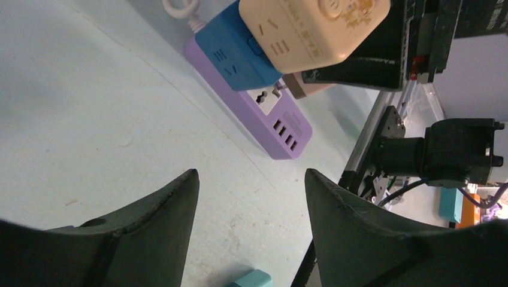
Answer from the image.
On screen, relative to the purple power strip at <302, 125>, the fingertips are lower.
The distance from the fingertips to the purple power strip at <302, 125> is 15 cm.
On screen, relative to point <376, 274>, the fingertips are higher.
